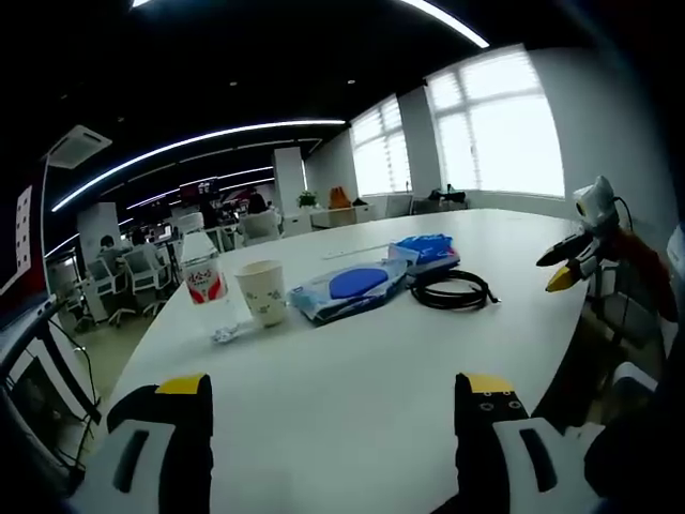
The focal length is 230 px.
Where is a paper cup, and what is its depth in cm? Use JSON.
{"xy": [263, 292], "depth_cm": 29.4}
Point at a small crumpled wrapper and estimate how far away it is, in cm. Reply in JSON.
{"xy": [226, 333], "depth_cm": 28.4}
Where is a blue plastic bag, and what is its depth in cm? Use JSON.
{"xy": [426, 250], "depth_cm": 42.3}
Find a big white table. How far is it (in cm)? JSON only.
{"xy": [353, 375], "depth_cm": 20.3}
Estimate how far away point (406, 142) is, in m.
3.211
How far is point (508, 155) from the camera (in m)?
1.752
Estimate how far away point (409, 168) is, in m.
3.337
